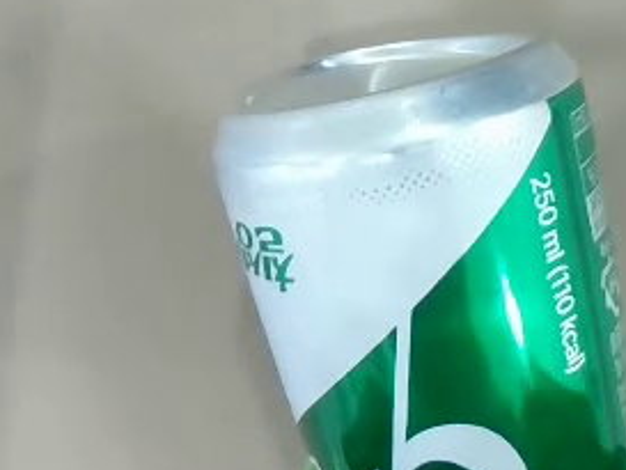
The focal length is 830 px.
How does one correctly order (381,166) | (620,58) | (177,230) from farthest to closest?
(177,230) > (620,58) > (381,166)

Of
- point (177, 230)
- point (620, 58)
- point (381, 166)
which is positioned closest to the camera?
point (381, 166)

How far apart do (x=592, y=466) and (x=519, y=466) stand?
1.1cm

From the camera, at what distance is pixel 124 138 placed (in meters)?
0.199

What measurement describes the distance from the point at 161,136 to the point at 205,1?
34 millimetres

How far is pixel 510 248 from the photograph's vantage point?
95mm

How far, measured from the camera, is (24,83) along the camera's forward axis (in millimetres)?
197

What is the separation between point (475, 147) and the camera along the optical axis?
9.2cm

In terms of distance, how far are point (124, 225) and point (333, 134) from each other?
123mm

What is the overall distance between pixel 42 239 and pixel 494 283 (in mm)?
149

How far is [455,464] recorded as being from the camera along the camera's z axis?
0.337 ft

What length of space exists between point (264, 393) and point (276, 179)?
128mm

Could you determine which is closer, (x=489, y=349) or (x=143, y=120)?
(x=489, y=349)

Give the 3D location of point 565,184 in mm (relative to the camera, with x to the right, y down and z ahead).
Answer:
(30, -6, 97)

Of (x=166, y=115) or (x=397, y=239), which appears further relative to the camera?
(x=166, y=115)

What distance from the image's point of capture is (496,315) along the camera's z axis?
0.096 m

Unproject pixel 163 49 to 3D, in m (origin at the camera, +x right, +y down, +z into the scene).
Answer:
(-0.036, -0.043, 0.189)

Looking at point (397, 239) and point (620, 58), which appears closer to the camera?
point (397, 239)

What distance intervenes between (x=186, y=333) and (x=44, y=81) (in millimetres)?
74

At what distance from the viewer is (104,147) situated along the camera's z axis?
0.200 m

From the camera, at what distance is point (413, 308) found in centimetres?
9.8

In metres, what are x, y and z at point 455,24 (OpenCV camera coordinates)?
(0.031, -0.047, 0.177)

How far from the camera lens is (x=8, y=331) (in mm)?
224
